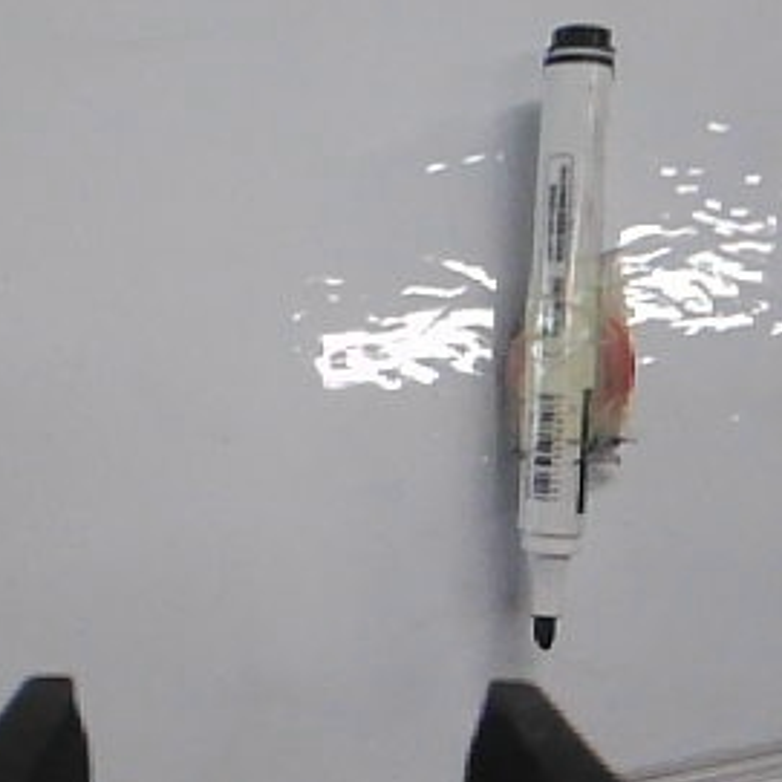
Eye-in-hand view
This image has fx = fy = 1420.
The marker at x=575, y=102 has a width of 0.015 m.
The estimated depth of the marker at x=575, y=102 from the camera is 0.307 m.
Measured along its longest side, the marker at x=575, y=102 is about 0.136 m.
